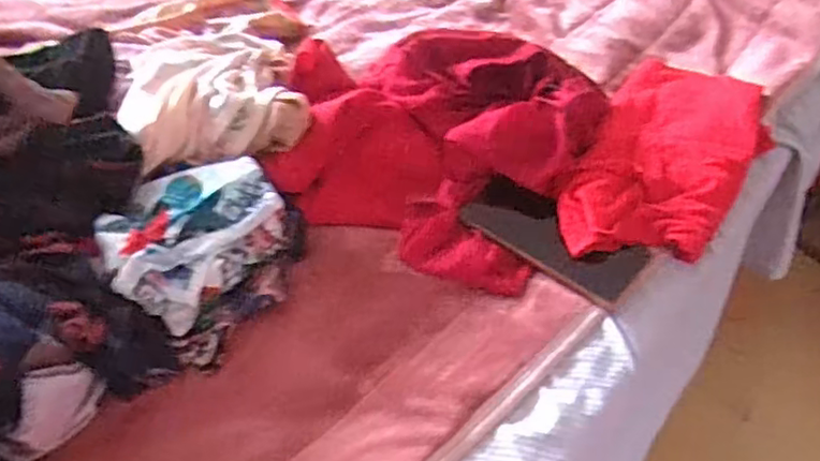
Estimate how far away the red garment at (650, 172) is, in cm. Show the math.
Endpoints: (685, 69), (578, 257)
True span: about 21.8 cm
Span in the image = sqrt((685 - 578)^2 + (257 - 69)^2) = 216 px
Focal length: about 690 px
Depth = focal length * true span / span in the image = 690 * 21.8 / 216 = 69.6 cm
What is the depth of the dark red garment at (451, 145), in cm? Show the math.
Endpoints: (299, 46), (572, 165)
True span: about 29.8 cm
Span in the image = sqrt((572 - 299)^2 + (165 - 46)^2) = 298 px
Depth = focal length * true span / span in the image = 690 * 29.8 / 298 = 69.0 cm
